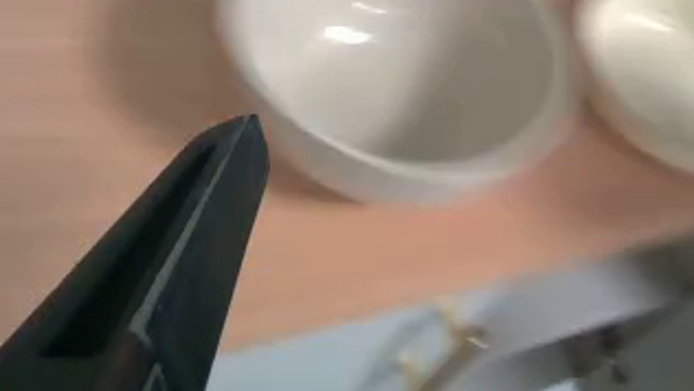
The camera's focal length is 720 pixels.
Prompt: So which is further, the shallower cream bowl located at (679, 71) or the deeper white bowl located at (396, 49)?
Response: The shallower cream bowl.

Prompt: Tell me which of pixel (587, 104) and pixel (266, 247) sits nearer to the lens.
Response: Pixel (266, 247).

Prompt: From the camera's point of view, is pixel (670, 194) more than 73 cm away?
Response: No.

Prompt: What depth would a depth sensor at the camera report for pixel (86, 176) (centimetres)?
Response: Roughly 32.8 cm.

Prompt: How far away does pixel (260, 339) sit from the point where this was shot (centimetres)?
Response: Roughly 29.7 cm.

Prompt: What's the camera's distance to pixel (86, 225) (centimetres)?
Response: Roughly 31.9 cm.

